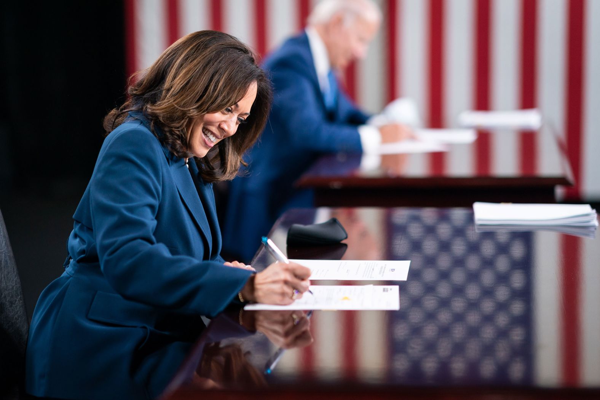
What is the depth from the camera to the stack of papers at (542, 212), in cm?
378.3
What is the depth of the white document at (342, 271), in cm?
293.4
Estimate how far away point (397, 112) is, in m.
8.219
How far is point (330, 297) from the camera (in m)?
2.537
